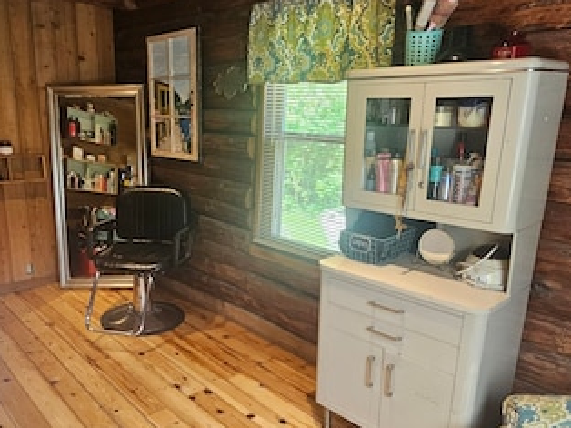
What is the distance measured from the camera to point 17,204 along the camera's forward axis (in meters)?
3.76

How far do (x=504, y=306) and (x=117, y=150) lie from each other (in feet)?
10.2

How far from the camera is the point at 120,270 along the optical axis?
2.96 metres

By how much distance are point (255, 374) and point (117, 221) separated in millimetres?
1469

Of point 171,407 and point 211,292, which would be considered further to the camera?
point 211,292

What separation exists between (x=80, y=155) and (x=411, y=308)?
3.03 meters

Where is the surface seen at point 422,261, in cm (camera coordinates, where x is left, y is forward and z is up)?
(-58, 219, -21)

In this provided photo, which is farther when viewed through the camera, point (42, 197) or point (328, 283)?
point (42, 197)

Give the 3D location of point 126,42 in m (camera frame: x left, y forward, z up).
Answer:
(1.28, 4.00, 1.33)

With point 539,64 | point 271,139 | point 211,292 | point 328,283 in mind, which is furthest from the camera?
point 211,292

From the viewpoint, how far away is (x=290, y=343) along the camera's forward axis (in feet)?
9.95

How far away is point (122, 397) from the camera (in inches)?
96.4

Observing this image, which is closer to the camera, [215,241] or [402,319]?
[402,319]

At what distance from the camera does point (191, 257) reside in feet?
12.1

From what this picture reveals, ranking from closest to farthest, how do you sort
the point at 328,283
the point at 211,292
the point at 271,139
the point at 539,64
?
the point at 539,64
the point at 328,283
the point at 271,139
the point at 211,292

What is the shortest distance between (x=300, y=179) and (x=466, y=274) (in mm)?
1231

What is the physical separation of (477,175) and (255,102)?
1526 mm

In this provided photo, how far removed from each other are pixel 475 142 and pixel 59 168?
3.09 m

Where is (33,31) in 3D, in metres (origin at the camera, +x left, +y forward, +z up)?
(1.87, 3.68, 1.32)

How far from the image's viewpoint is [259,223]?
3120 mm

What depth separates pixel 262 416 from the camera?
2376 mm

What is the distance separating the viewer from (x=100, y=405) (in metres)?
2.37

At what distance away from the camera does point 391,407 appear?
1.99 m
